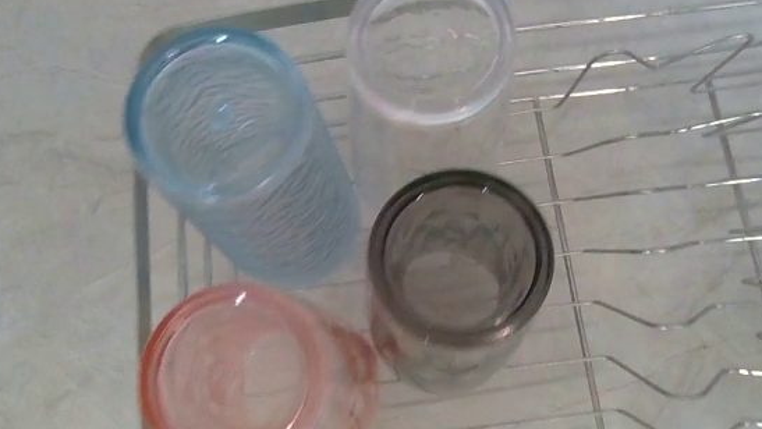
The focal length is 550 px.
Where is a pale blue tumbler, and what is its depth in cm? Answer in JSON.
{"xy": [226, 127], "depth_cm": 18.8}
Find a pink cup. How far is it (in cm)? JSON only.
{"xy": [257, 383], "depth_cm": 17.2}
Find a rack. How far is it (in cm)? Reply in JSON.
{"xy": [672, 146], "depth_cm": 35.5}
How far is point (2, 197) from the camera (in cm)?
36.1
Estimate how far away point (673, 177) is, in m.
0.351
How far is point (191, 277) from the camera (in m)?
0.347
